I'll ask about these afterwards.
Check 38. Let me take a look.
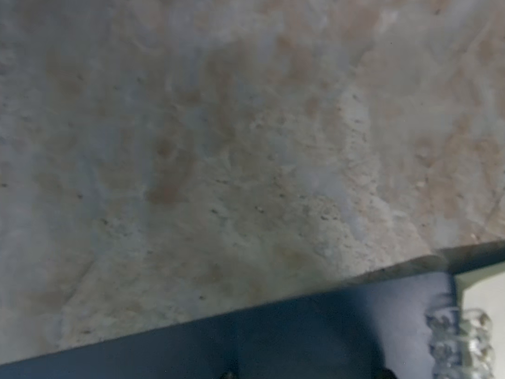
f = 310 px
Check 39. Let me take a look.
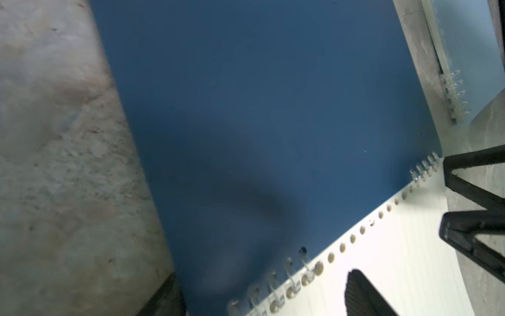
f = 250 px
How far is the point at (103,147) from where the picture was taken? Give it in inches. 3.7 inches
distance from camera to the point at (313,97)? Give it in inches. 5.5 inches
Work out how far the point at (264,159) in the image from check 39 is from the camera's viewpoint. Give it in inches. 4.8 inches
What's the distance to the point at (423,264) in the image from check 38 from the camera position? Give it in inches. 3.3 inches
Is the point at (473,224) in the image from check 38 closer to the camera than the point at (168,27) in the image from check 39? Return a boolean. True
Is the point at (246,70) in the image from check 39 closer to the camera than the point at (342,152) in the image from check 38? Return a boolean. False
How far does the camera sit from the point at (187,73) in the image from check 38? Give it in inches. 3.3 inches
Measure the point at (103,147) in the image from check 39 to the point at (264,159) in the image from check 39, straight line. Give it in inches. 2.6 inches
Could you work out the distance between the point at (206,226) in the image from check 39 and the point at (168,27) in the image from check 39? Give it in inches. 3.1 inches
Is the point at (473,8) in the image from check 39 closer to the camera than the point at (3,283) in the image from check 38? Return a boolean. False
